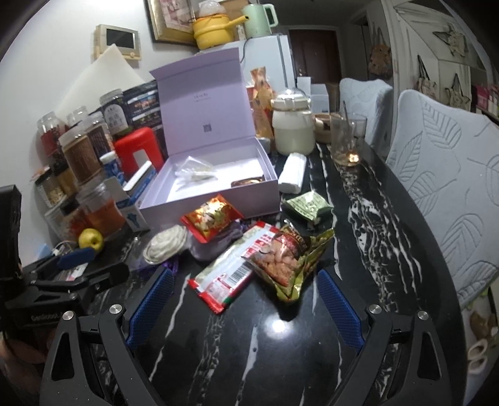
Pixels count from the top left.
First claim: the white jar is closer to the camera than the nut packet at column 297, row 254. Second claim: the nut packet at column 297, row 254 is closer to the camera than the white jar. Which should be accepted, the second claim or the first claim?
the second claim
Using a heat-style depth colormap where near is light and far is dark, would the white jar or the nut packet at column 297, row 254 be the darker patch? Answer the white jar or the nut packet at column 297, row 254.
the white jar
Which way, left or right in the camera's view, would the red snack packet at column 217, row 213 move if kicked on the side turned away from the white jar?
right
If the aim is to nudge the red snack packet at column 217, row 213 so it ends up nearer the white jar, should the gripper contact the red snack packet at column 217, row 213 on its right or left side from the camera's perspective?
left
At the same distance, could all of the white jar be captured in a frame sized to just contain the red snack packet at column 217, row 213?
no
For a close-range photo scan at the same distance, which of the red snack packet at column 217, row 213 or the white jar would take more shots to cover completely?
the white jar
